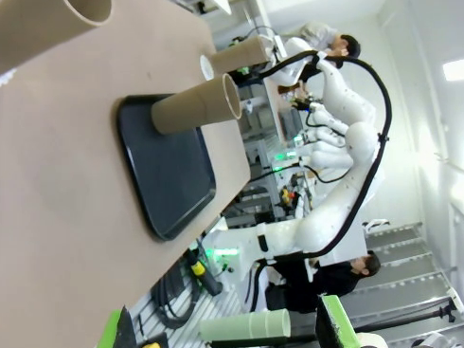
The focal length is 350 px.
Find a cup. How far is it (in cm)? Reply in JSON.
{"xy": [211, 101], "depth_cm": 59.4}
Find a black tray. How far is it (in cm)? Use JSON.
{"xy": [169, 166], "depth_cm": 68.5}
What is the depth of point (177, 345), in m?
0.828
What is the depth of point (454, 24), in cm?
235.0
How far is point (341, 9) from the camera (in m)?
3.774
